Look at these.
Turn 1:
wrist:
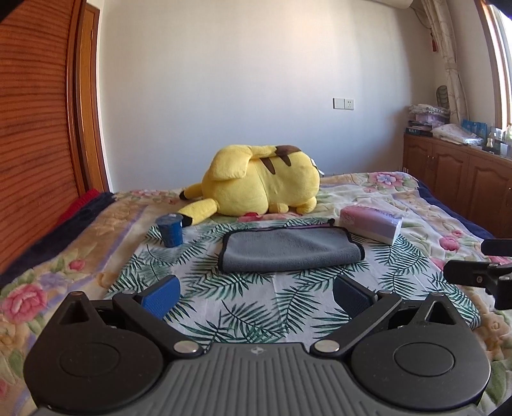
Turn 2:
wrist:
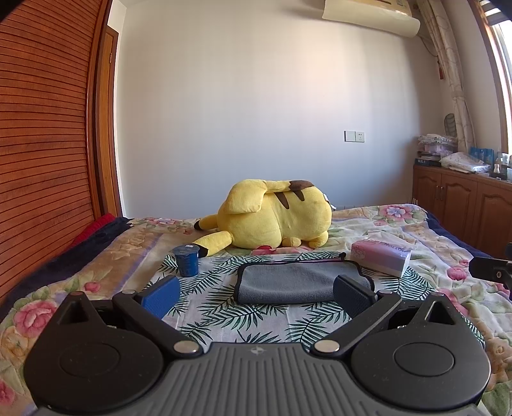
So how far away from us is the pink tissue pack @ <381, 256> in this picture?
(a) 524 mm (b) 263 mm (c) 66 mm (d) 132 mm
a
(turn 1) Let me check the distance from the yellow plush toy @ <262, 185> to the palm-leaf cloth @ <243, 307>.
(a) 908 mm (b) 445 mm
b
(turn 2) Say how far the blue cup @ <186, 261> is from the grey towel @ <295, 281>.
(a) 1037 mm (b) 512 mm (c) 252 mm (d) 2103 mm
c
